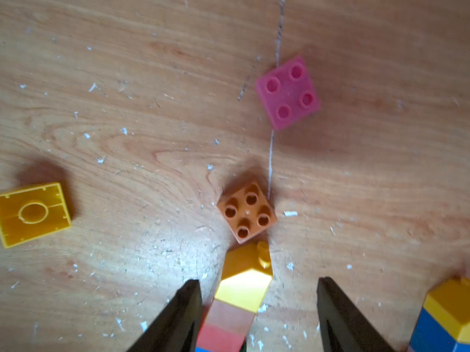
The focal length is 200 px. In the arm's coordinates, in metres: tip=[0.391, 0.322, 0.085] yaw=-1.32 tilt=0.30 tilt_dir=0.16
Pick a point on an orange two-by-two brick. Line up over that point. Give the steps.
Orange two-by-two brick: at (246, 213)
Spot straight below the gripper: (258, 227)
Error right in the picture ≈ -0.009 m
Error up in the picture ≈ 0.019 m
Picture right, in the arm's axes = (cos(yaw), sin(yaw)) = (cos(-1.32), sin(-1.32)) = (0.248, -0.969)
Picture up, in the arm's axes = (-sin(yaw), cos(yaw)) = (0.969, 0.248)
Move = error right · picture right + error up · picture up = -0.009 · (0.248, -0.969) + 0.019 · (0.969, 0.248) = (0.016, 0.013) m
Target = tip + move = (0.391, 0.322) + (0.016, 0.013) = (0.407, 0.335) m
Distance to move = √(0.016² + 0.013²) = 0.021 m
Lined up to begin with (within 0.02 m)? 0.021 ≥ 0.02, so no
